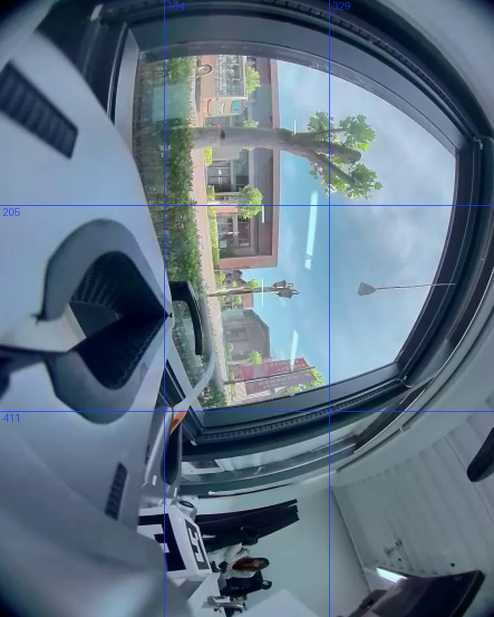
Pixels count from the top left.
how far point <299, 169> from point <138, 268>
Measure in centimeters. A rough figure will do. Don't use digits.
Twenty-nine centimetres.
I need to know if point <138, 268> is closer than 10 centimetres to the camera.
Yes.
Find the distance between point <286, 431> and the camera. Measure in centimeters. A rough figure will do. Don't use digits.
Forty-one centimetres.
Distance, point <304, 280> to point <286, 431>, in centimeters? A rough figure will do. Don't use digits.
Forty-one centimetres.
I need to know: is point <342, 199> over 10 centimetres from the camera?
Yes.
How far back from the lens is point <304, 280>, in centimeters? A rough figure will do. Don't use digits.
Thirty-two centimetres.
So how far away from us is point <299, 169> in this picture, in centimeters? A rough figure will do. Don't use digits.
Twenty-two centimetres.
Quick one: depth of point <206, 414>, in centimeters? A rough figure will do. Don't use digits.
Forty-three centimetres.
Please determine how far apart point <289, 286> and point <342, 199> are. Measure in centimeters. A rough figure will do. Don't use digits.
Nineteen centimetres.
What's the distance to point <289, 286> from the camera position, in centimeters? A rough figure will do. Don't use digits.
Thirty-two centimetres.
